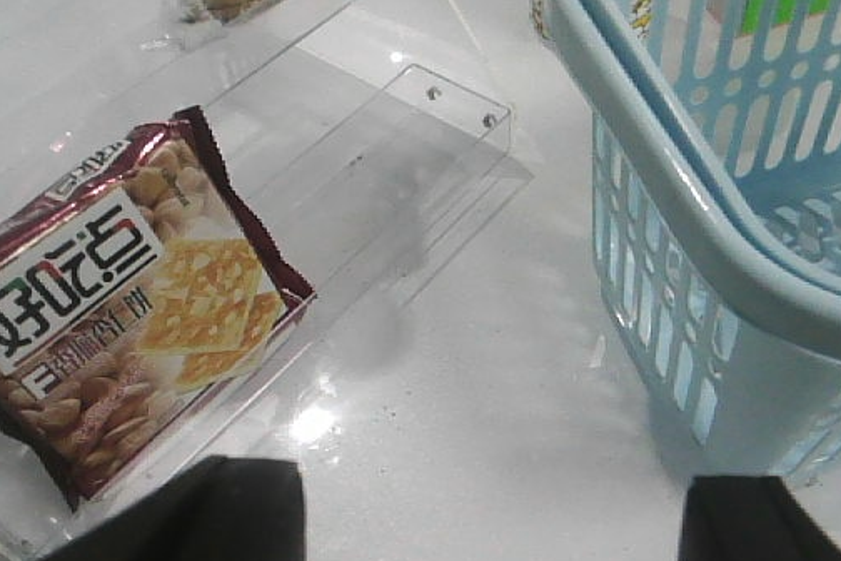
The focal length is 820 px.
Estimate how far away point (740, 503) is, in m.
0.101
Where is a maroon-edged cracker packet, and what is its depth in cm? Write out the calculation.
Position in the image: (137, 288)
Edge pixels: (44, 193), (195, 399)
Span in pixels = sqrt((195 - 44)**2 + (399 - 193)**2) = 255 px
Real span ~ 10.9 cm
Depth = focal length * real span / span in pixels = 820 * 10.9 / 255 = 35.1 cm
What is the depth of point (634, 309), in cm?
39.4
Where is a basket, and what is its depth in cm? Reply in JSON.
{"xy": [815, 179], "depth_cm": 48.6}
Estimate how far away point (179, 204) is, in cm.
35.4
